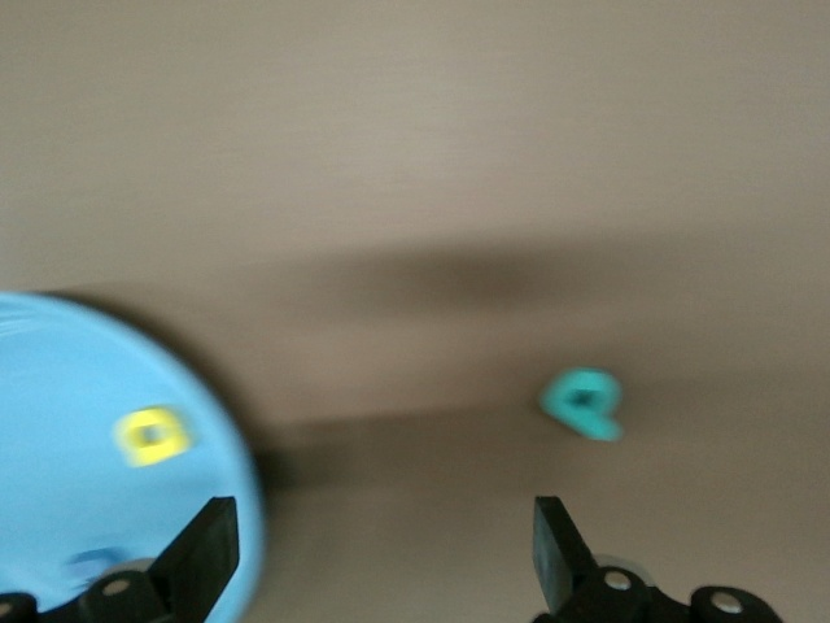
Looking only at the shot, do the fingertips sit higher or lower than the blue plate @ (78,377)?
Lower.
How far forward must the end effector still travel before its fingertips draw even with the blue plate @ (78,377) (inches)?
Approx. 2.3 inches.
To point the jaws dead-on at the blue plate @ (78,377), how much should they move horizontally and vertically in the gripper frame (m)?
0.140 metres left and 0.031 metres up.
